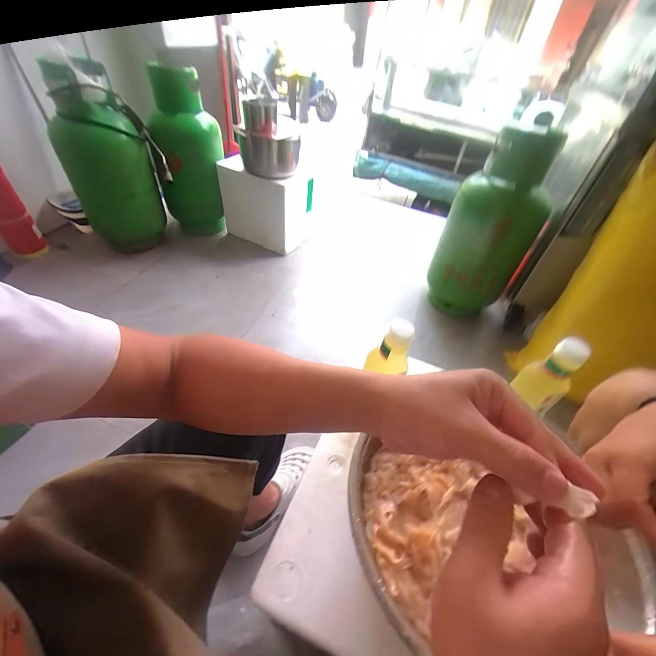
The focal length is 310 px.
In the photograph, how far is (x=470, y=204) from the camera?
3.521 ft

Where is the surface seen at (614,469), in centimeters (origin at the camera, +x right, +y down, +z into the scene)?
(26.1, 12.9, 28.1)

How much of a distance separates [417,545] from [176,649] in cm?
27.5

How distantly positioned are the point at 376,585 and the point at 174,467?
0.26m

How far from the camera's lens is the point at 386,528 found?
0.40m

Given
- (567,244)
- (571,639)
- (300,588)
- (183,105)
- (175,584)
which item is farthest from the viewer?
(183,105)

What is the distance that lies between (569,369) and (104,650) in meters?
0.64

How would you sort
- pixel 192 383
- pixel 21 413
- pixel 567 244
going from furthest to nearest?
pixel 567 244 → pixel 192 383 → pixel 21 413

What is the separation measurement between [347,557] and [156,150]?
1620 millimetres

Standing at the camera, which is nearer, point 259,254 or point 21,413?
point 21,413

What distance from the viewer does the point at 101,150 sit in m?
1.18

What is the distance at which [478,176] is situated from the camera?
1.05 metres

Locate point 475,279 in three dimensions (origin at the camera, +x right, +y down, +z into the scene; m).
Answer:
(0.588, -0.193, 1.234)

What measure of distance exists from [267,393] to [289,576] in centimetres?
29.6

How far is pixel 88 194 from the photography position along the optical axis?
1.32 meters

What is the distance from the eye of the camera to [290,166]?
64.75 inches

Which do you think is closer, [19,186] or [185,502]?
[185,502]

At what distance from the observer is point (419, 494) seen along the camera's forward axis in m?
0.43

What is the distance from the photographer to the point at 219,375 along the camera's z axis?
29.1 cm

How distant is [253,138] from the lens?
1.35 metres

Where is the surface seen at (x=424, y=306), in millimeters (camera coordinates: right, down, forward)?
(442, -100, 1417)

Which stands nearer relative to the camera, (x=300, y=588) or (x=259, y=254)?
(x=300, y=588)

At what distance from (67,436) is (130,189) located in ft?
3.66
